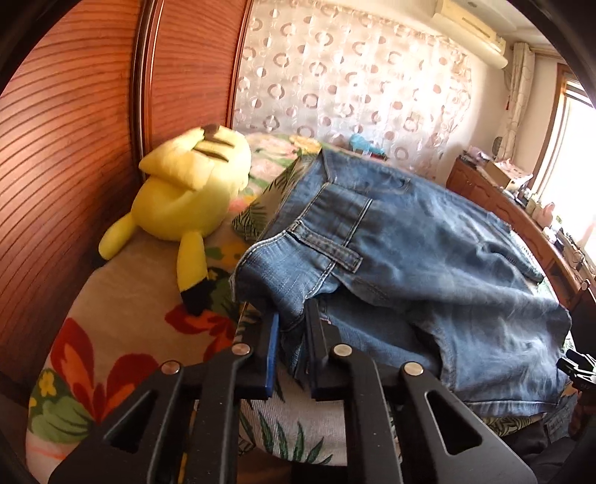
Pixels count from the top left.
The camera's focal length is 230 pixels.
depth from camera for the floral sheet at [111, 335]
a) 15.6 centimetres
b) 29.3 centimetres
b)
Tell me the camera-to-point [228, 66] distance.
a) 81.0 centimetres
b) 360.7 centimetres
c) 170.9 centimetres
a)
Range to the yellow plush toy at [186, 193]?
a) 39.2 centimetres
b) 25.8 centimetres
a)
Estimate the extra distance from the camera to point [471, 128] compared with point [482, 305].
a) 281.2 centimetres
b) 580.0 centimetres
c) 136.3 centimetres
c)
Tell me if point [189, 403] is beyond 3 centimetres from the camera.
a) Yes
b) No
a)
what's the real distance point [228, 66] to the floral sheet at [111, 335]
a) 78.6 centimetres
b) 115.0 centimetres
b)
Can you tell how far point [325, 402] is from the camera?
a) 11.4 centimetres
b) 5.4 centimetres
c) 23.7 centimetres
a)
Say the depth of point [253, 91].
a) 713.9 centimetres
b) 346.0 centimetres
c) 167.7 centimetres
c)
